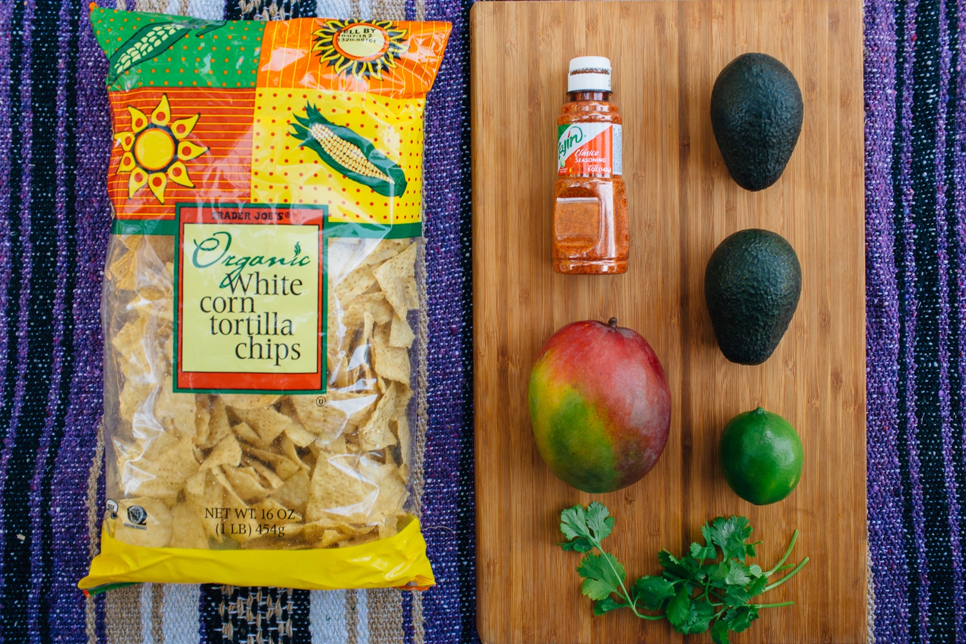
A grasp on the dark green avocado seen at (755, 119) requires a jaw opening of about 63 millimetres.
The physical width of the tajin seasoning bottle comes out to 44 millimetres.
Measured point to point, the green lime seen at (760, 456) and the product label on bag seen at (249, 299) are 369 millimetres apart.
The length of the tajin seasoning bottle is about 155 millimetres.
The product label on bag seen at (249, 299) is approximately 101 millimetres in width.
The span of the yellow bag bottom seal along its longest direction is 235 millimetres.
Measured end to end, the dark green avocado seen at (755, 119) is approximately 94 millimetres.
